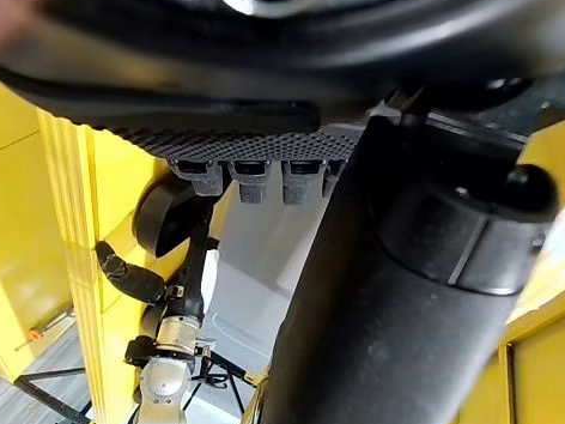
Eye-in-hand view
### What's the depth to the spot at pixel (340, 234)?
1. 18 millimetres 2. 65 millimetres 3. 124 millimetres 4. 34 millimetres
2

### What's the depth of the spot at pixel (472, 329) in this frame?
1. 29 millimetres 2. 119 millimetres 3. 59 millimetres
3

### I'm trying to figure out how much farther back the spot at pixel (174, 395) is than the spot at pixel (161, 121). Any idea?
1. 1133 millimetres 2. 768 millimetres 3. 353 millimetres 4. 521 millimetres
3

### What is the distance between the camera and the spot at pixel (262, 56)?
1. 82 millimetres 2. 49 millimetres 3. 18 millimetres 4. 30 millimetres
2

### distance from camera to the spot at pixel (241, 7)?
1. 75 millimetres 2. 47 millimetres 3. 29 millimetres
2

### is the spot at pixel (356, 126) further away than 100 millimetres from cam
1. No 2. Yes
1

